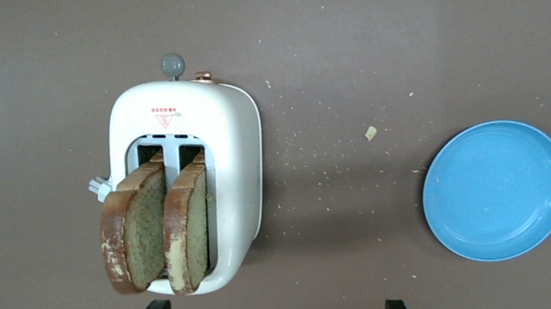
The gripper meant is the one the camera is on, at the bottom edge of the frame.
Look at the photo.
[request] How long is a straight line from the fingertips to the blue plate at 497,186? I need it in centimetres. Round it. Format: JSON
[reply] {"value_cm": 45}
